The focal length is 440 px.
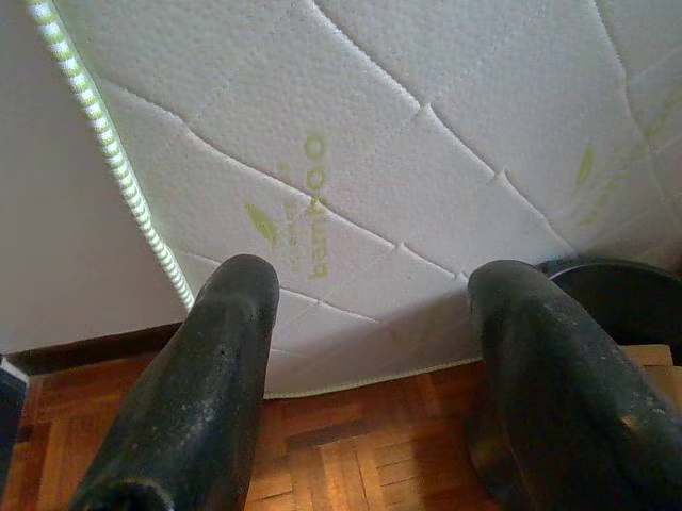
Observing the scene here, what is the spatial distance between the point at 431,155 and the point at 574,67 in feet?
0.330

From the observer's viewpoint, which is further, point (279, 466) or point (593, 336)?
point (279, 466)

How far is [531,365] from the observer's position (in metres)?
0.072

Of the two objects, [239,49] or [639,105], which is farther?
[639,105]

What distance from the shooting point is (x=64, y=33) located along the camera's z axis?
0.187 meters

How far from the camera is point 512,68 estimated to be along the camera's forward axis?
256 millimetres

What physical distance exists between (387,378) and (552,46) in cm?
56.1

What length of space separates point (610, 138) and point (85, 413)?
0.796 meters

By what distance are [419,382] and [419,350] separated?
11.7cm

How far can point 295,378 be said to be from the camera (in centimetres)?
61.6

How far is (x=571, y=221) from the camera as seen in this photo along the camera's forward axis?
42.5 cm

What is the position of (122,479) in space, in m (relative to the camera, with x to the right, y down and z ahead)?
(-0.036, 0.036, 0.070)

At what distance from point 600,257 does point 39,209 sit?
0.603 metres

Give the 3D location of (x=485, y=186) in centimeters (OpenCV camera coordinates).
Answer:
(11.0, -5.6, 34.5)

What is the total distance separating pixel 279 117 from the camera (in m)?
0.248

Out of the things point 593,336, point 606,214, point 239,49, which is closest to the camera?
point 593,336

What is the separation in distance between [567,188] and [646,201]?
115mm

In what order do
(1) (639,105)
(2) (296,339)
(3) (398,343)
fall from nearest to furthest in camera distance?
(1) (639,105) < (2) (296,339) < (3) (398,343)

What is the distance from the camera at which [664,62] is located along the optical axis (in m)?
0.281

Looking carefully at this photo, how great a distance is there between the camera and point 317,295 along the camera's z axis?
0.426m

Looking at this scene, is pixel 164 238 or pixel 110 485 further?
pixel 164 238

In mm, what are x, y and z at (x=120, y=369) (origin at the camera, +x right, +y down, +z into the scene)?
(-382, 191, 735)

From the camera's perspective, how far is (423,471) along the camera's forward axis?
25.61 inches
